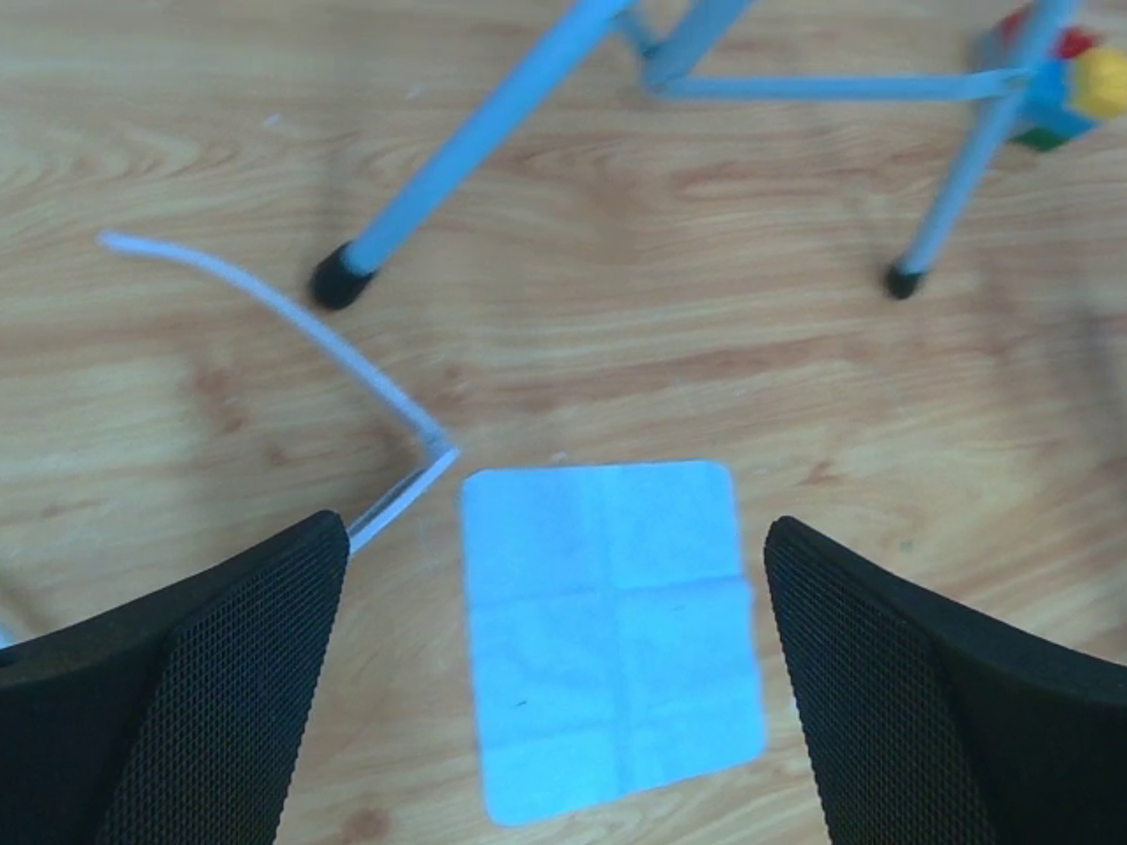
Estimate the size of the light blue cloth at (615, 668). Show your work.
Actual size ≈ 13.9 cm
Endpoints: (596, 467), (627, 793)
Apparent size = √((627 - 596)² + (793 - 467)²) = 327 px
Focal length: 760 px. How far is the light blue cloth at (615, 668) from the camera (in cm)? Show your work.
Distance from the camera = focal length · actual size / apparent size = 760 · 13.9 / 327 = 32.3 cm
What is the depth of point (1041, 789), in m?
0.064
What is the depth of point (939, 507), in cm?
41.5
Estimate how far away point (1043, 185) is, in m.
0.502
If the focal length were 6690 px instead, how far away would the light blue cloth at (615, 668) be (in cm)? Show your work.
Distance from the camera = focal length · actual size / apparent size = 6690 · 13.9 / 327 = 284.4 cm
